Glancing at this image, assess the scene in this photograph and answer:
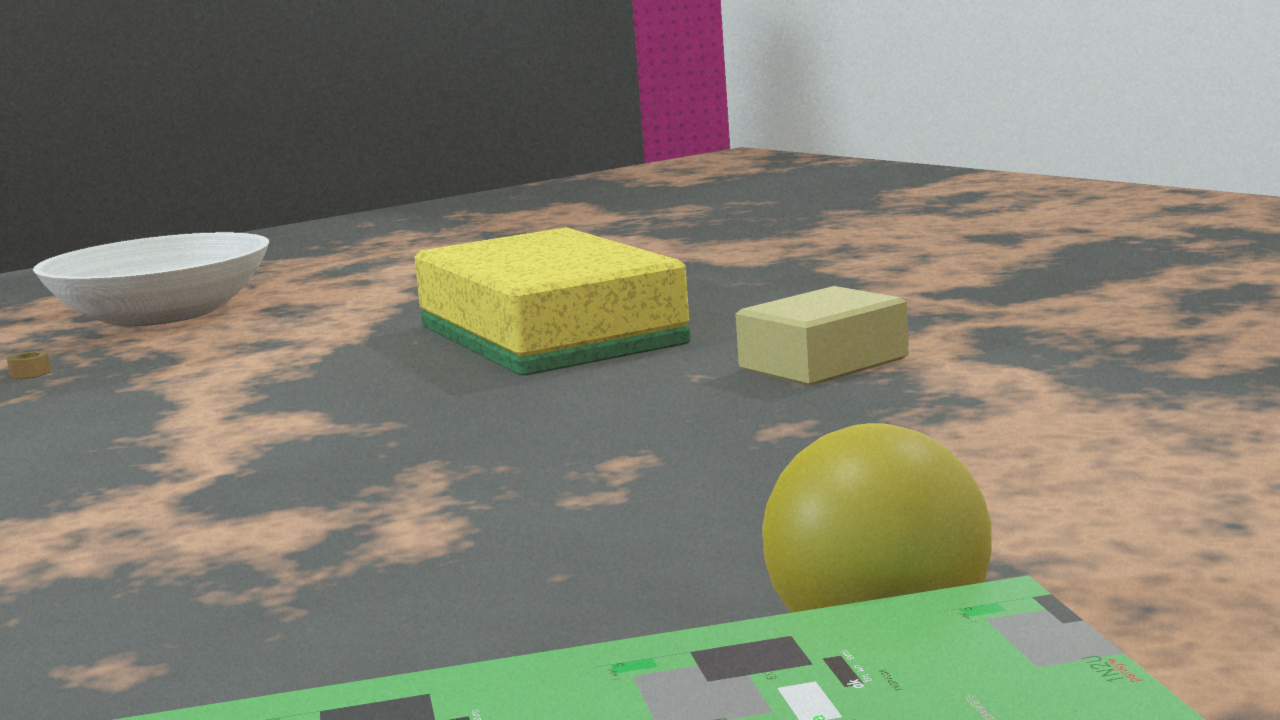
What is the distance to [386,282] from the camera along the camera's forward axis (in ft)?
2.351

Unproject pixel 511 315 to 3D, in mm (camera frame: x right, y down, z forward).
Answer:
(-41, -14, 540)

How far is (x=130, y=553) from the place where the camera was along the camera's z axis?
1.336 ft

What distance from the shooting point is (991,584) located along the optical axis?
0.969 ft

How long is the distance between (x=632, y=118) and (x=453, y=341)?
1.974ft

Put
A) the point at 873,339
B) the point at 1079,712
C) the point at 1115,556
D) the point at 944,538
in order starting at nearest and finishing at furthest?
the point at 1079,712 < the point at 944,538 < the point at 1115,556 < the point at 873,339

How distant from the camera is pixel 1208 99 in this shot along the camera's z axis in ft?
2.525

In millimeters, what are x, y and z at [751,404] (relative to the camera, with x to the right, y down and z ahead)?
(32, 13, 491)

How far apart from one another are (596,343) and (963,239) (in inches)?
8.70

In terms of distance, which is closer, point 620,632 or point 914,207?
point 620,632

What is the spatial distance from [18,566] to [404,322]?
24.8 centimetres

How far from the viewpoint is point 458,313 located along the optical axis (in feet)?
1.922

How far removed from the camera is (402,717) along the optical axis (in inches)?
10.33

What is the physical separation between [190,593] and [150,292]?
0.291m

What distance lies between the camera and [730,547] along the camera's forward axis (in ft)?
1.246

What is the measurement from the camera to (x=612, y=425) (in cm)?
48.1

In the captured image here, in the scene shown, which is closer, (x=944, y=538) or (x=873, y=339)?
(x=944, y=538)

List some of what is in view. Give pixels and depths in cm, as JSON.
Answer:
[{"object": "sponge", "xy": [553, 299], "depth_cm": 54.2}, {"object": "ball", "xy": [874, 520], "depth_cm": 29.8}]
